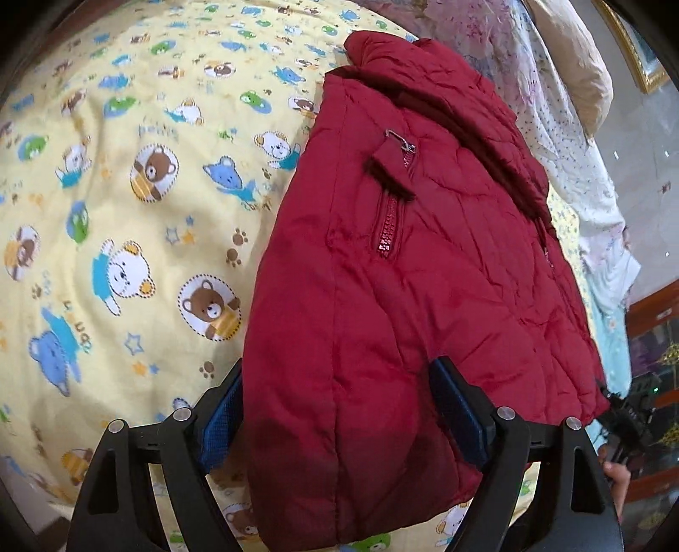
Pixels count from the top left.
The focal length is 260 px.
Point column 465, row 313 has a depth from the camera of 12.2 centimeters.
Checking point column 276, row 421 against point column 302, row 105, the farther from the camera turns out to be point column 302, row 105.
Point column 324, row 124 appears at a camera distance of 13.4 centimeters.
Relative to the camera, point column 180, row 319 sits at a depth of 8.8 centimeters.
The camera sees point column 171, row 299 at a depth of 8.8 centimeters.
